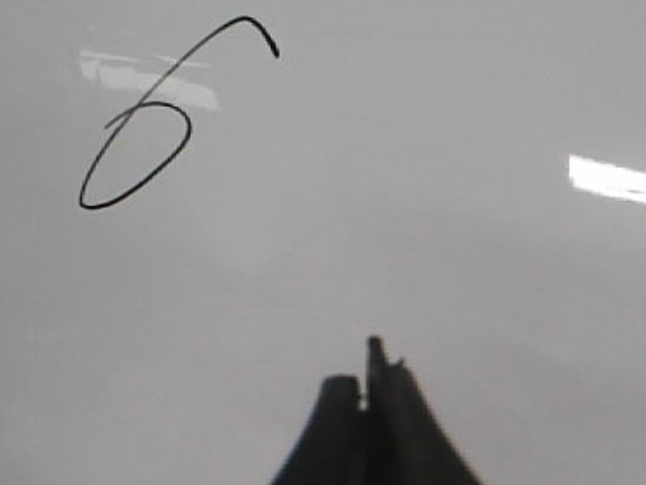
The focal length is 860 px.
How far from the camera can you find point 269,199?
1.266 feet

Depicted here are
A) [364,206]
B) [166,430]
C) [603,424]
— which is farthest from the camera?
[166,430]

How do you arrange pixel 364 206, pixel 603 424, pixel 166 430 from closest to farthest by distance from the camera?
pixel 603 424 < pixel 364 206 < pixel 166 430

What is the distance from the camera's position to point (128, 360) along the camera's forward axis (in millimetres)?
412

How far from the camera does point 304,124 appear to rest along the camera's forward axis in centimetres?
37.9

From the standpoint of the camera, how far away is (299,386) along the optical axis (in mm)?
383

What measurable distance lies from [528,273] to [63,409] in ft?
0.759

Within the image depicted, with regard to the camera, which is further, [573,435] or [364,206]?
[364,206]

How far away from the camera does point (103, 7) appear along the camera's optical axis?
41.1 centimetres

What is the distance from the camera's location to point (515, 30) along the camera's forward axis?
0.346 meters

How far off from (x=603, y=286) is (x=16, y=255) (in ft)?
0.912

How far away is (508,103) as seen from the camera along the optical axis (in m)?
0.348

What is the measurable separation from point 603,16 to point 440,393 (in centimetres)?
16.7

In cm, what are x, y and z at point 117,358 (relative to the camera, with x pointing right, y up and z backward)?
(-9.7, -5.4, -41.4)

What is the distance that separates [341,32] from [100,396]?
0.673 ft

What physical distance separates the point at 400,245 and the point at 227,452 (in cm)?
12.4

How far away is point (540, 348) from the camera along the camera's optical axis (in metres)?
0.347

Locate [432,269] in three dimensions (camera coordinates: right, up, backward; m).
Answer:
(0.046, -0.011, -0.361)

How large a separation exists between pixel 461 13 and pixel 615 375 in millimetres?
160

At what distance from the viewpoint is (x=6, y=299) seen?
0.435 meters

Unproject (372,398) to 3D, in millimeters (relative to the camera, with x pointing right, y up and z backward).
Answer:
(6, -19, -106)

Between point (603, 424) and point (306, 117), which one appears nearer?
point (603, 424)

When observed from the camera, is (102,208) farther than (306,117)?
Yes
